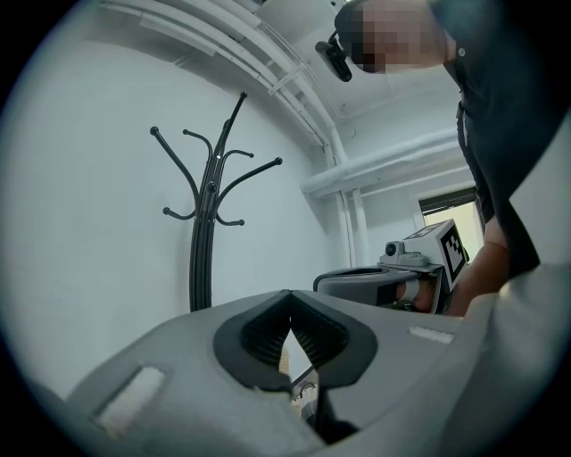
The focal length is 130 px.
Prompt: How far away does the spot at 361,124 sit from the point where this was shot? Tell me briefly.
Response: It's roughly 56.7 in from the lens.

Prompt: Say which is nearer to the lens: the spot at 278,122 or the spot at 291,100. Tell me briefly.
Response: The spot at 291,100, I think.

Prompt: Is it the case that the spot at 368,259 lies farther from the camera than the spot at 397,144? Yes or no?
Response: Yes.

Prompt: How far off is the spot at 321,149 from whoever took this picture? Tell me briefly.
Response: Its depth is about 71.2 in.

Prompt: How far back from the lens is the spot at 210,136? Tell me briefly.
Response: It's 28.8 in away.

